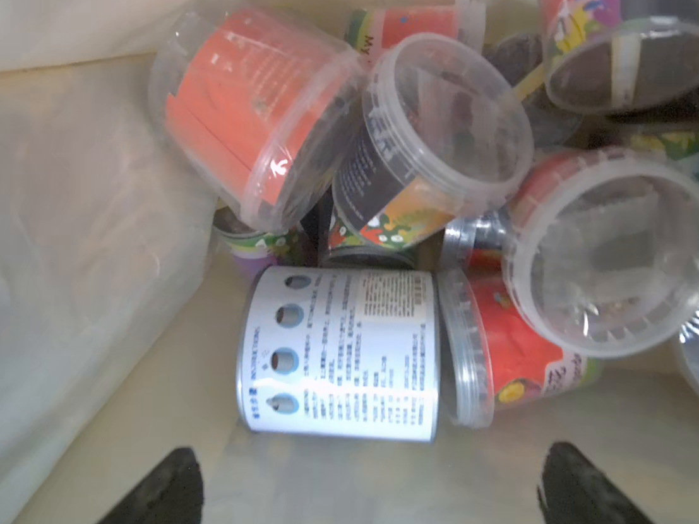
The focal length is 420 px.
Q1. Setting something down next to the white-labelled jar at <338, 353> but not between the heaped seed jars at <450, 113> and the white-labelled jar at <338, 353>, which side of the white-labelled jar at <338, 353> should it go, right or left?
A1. left

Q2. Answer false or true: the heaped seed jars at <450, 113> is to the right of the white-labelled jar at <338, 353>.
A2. true

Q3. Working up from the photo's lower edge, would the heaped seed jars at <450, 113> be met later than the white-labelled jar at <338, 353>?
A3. yes

